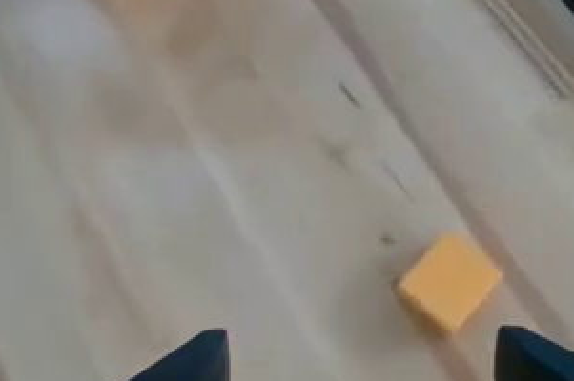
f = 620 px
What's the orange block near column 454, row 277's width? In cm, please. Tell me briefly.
To fit around the orange block near column 454, row 277, the fingers should spread 3.5 cm.

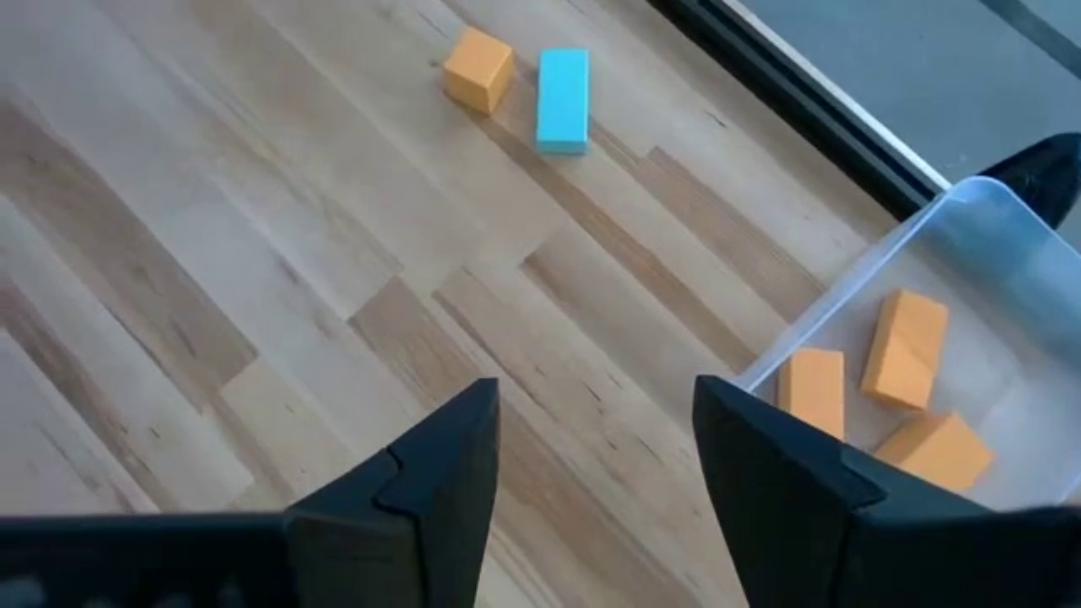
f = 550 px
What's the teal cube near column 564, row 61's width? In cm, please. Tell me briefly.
To fit around the teal cube near column 564, row 61, the fingers should spread 3.0 cm.

